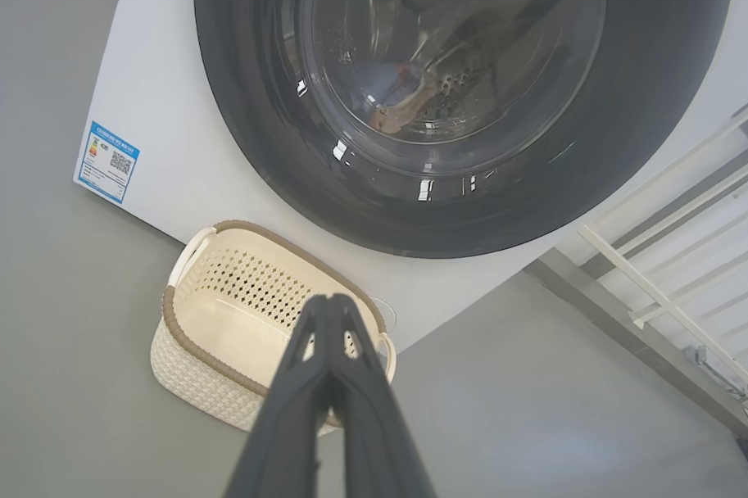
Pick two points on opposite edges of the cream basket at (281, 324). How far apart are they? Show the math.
Real span ≈ 23.6 cm
Opposite edges: (225, 421), (319, 260)
Apparent span = √((319 − 225)² + (421 − 260)²) = 186 px
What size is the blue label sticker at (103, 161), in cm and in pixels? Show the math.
Real span ≈ 7.0 cm
Opposite edges: (83, 154), (132, 172)
Apparent span = √((132 − 83)² + (172 − 154)²) = 52 px
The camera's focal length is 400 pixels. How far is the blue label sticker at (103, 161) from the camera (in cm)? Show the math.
Depth = focal length × real span ÷ apparent span = 400 × 7.0 ÷ 52 = 53.8 cm
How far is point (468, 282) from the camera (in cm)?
56.9
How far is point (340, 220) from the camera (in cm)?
48.0
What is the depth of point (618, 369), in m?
1.384
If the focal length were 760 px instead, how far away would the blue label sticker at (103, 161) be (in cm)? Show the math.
Depth = focal length × real span ÷ apparent span = 760 × 7.0 ÷ 52 = 102.3 cm
